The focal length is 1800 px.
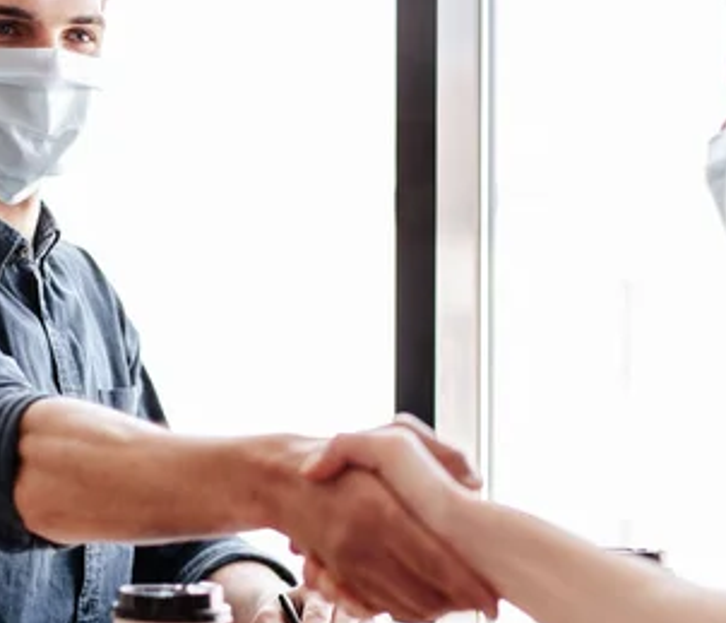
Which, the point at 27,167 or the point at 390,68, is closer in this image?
the point at 27,167

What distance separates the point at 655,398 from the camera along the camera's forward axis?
9.44 ft

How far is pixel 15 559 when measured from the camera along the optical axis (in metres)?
2.03

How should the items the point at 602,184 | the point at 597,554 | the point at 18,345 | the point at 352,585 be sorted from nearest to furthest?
the point at 597,554
the point at 352,585
the point at 18,345
the point at 602,184

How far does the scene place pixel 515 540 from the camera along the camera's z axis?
146cm

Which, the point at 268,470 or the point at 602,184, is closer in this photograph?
the point at 268,470

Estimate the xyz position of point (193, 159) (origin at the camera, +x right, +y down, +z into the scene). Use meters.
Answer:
(-0.31, -0.27, 3.24)

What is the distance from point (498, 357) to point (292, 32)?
26.6 inches

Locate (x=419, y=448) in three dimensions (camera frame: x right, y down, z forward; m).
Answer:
(0.05, 0.13, 1.66)

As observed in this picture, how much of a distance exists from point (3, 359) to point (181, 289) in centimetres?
144

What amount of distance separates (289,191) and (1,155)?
1.03 m

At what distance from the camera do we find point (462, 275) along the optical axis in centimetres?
305

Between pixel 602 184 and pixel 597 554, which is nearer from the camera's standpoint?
pixel 597 554

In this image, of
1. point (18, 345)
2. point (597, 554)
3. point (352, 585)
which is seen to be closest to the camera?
point (597, 554)

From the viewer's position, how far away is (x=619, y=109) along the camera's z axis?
9.56 ft

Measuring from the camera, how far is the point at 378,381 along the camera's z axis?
10.3 feet

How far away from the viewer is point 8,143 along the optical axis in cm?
221

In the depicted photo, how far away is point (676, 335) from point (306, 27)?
86 centimetres

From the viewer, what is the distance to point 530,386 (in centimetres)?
306

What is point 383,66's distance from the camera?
3.10 meters

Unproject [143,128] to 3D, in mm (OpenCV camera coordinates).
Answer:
(-400, -332, 3260)

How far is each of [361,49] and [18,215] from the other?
3.28 ft

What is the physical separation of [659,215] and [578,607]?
1.60 m
